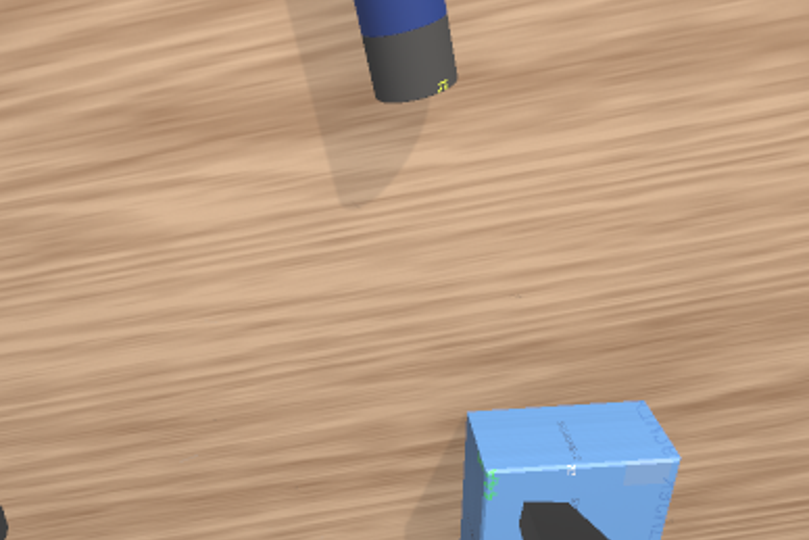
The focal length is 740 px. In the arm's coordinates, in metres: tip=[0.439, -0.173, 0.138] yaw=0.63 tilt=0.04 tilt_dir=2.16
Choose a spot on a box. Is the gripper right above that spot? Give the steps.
Box: pixel (555, 465)
Spot straight below the gripper: (278, 255)
Offset right in the picture ≈ 0.074 m
Offset up in the picture ≈ -0.050 m
Picture right, in the arm's axes = (cos(yaw), sin(yaw)) = (cos(0.63), sin(0.63)) = (0.808, 0.589)
Picture up, in the arm's axes = (-sin(yaw), cos(yaw)) = (-0.589, 0.808)
Move = offset right * picture right + offset up * picture up = 0.074 * (0.808, 0.589) + (-0.050) * (-0.589, 0.808) = (0.089, 0.003) m
New position = tip + move = (0.439, -0.173) + (0.089, 0.003) = (0.528, -0.170) m
Distance to move = sqrt(0.089^2 + 0.003^2) = 0.089 m
Lined up (within 0.02 m)? 0.089 >= 0.02, so no
